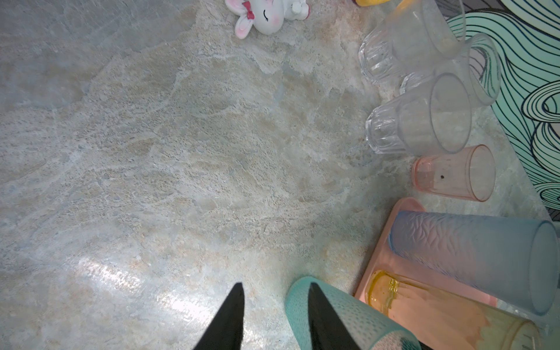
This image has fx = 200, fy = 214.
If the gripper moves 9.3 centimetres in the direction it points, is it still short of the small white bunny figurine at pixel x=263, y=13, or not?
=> yes
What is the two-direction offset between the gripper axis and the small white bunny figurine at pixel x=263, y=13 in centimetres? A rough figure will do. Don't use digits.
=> one centimetre to the left, then fourteen centimetres up
